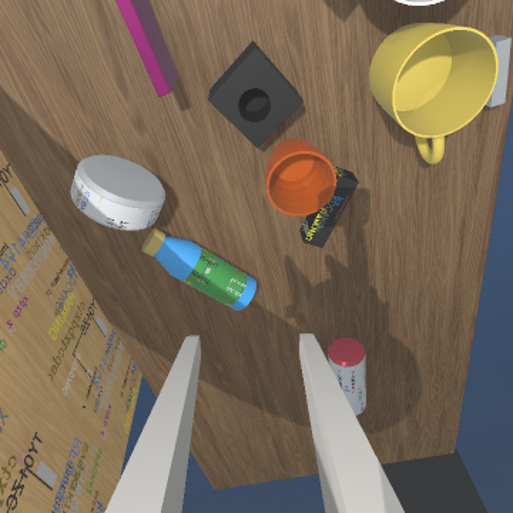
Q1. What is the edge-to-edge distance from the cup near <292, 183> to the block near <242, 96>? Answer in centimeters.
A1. 2

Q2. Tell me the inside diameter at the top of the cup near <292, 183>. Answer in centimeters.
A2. 6

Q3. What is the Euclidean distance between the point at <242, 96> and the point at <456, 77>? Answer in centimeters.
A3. 20

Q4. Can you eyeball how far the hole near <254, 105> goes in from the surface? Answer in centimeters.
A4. 4

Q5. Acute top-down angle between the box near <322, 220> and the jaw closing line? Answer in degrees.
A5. 70

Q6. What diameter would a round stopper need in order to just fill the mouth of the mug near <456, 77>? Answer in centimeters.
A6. 8

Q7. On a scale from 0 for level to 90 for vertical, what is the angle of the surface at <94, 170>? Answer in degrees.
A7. 90

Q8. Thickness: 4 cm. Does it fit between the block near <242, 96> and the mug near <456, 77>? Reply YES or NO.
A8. YES

